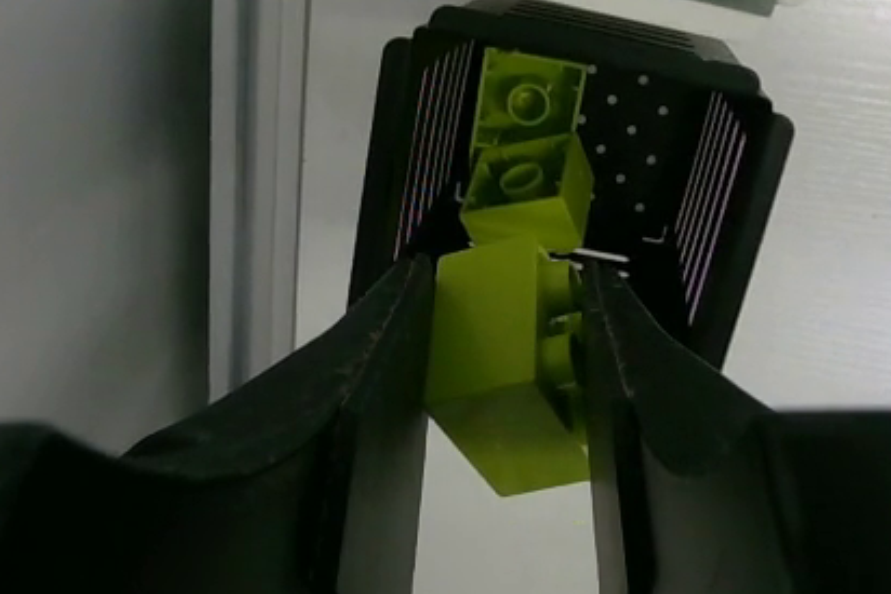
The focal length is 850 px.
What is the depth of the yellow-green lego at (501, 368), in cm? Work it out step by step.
Real size ~ 4.4 cm
Edge pixels: (493, 244), (511, 494)
Apparent size = sqrt((511 - 493)**2 + (494 - 244)**2) = 251 px
Distance from the camera = focal length * real size / apparent size = 850 * 4.4 / 251 = 14.9 cm
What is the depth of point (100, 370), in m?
0.36
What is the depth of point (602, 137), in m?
0.28
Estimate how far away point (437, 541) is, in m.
0.34
